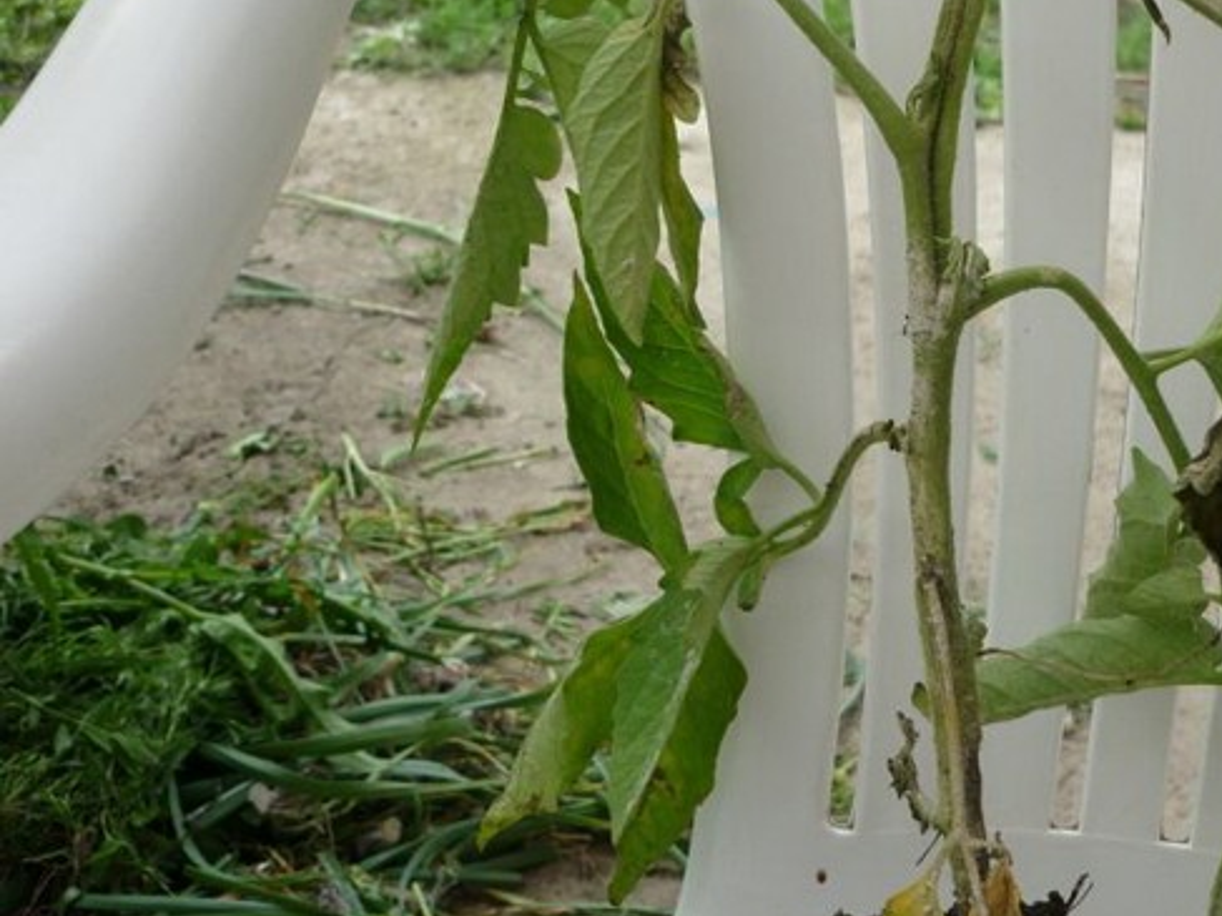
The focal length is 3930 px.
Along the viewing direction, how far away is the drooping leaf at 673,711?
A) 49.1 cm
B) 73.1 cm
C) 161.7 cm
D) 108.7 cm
D
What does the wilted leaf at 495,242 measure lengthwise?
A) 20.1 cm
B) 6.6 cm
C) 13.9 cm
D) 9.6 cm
D
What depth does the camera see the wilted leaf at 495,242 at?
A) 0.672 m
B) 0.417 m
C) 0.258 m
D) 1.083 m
D
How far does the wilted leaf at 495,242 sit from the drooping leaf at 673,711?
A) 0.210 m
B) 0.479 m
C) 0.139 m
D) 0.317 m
C
